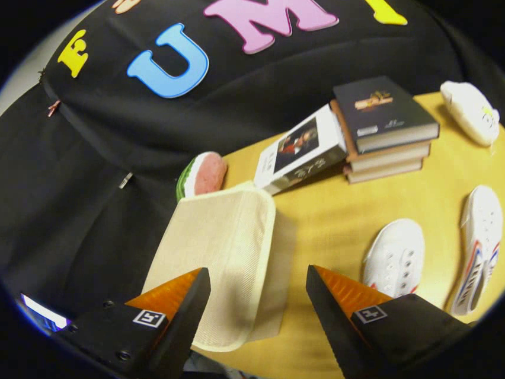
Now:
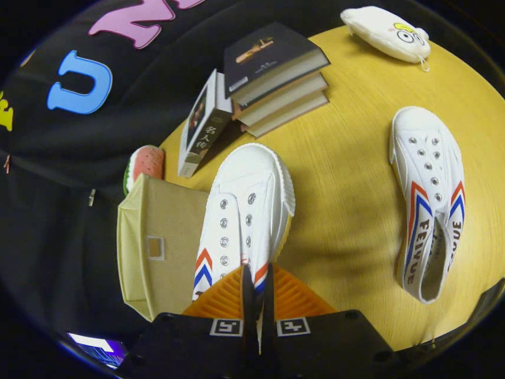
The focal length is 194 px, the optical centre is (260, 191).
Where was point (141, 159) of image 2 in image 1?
[208, 164]
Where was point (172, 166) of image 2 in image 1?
[234, 181]
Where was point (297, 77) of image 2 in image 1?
[413, 140]
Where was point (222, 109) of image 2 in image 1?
[342, 148]
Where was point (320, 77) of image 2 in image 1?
[428, 147]
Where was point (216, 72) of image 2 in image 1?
[328, 108]
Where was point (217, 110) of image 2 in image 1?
[338, 147]
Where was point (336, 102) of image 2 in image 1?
[426, 170]
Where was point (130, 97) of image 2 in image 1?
[216, 99]
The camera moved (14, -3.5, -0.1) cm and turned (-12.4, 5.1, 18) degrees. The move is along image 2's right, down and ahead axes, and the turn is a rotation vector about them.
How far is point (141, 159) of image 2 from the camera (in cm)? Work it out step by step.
In image 1: (208, 164)
Lens distortion: too large to triangulate
Estimated depth ~ 57.5 cm
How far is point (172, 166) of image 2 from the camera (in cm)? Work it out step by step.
In image 1: (234, 181)
Lens distortion: too large to triangulate
Estimated depth ~ 62.2 cm
